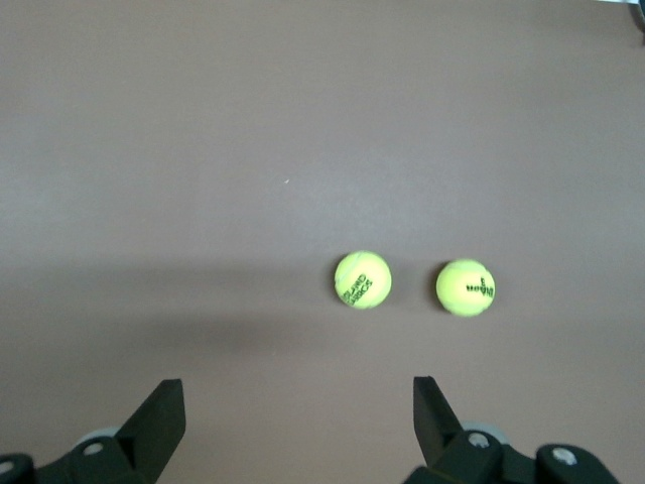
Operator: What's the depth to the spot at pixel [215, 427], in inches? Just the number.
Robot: 19.2
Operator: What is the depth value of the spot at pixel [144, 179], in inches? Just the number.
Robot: 19.0
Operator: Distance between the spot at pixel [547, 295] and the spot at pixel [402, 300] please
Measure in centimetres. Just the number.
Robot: 20.0
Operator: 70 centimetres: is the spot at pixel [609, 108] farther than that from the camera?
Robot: No
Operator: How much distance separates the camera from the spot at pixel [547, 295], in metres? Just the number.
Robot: 0.522
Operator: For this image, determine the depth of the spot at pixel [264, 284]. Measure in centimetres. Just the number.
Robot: 49.3
